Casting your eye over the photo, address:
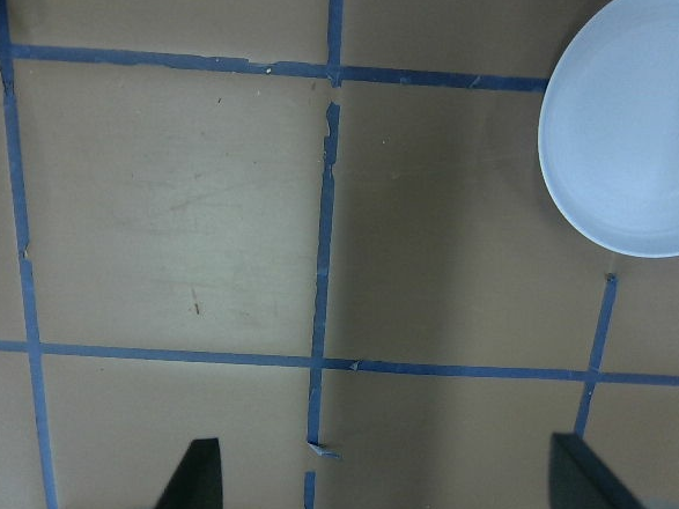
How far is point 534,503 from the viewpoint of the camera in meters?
0.510

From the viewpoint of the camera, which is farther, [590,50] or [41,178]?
[41,178]

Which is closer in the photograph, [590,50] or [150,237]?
[590,50]

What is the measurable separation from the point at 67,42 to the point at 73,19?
17 mm

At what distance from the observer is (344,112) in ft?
1.322

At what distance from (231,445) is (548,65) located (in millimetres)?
412

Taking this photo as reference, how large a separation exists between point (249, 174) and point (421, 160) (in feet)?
0.438

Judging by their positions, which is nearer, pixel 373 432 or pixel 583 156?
pixel 583 156

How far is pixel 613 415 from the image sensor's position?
1.584ft

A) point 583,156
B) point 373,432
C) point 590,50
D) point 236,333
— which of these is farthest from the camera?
point 373,432

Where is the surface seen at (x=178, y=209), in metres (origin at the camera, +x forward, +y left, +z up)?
(0.423, 0.127, 0.035)

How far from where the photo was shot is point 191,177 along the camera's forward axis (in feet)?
1.363

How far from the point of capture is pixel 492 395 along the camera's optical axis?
47.5cm

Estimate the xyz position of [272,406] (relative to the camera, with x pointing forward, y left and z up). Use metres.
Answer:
(0.476, 0.060, -0.135)

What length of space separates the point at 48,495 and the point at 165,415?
0.147m

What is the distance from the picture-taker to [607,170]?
1.355 ft

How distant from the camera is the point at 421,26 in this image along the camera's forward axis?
0.386 meters

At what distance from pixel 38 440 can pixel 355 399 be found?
28.9 cm

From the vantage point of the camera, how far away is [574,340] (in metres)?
0.460

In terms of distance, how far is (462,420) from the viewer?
482mm

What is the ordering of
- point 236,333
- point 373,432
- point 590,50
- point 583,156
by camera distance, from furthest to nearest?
point 373,432 → point 236,333 → point 583,156 → point 590,50

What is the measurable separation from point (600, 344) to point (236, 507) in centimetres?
36.4

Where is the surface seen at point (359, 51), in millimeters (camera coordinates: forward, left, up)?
(390, -14, 147)
